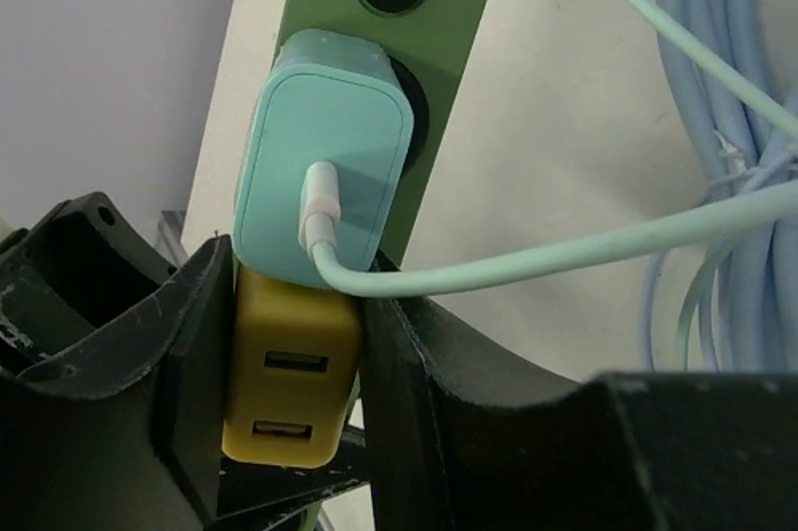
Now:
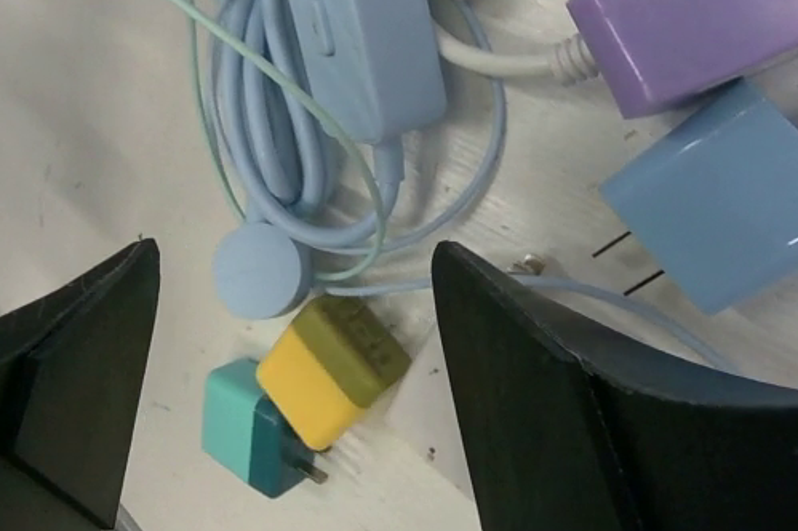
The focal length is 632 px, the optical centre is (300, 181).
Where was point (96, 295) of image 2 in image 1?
on the gripper
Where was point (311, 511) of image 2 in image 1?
out of view
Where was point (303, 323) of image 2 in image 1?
out of view
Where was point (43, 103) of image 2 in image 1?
hidden
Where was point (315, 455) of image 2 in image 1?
out of view
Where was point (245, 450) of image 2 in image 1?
out of view
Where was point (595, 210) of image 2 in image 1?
out of view
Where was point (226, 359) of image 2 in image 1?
out of view
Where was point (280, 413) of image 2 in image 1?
out of view
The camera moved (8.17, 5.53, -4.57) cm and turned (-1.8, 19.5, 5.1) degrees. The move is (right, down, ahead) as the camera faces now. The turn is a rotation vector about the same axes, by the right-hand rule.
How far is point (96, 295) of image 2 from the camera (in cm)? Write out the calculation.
In image 1: it moves with the camera, so can't triangulate
Depth ≈ 10.7 cm
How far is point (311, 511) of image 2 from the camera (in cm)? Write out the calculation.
In image 1: out of view, so can't triangulate
Depth ≈ 27.1 cm
